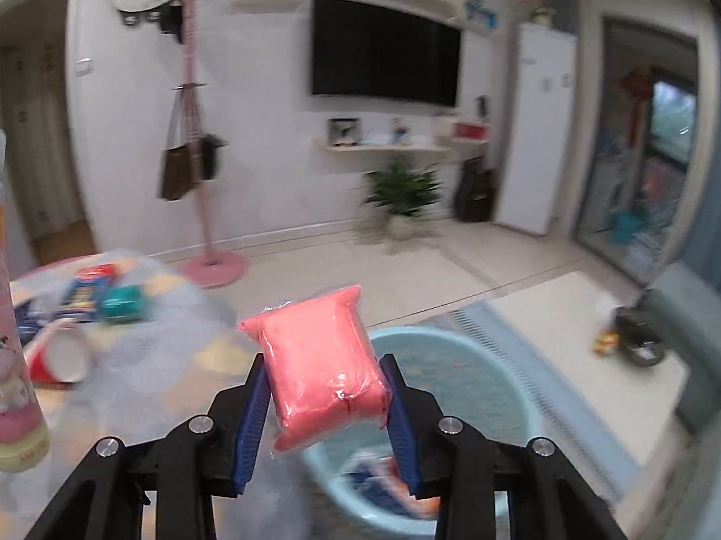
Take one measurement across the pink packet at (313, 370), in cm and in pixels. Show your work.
Physical span ~ 3.8 cm
Opposite edges: (270, 383), (374, 352)
Apparent span = sqrt((374 - 270)**2 + (383 - 352)**2) = 109 px
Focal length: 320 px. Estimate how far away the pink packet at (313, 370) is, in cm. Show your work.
Distance = focal length * physical span / apparent span = 320 * 3.8 / 109 = 11.2 cm
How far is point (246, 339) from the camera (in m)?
0.298
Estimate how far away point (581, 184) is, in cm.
195.1
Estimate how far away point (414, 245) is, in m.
2.006
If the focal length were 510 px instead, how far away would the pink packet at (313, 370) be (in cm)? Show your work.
Distance = focal length * physical span / apparent span = 510 * 3.8 / 109 = 17.8 cm
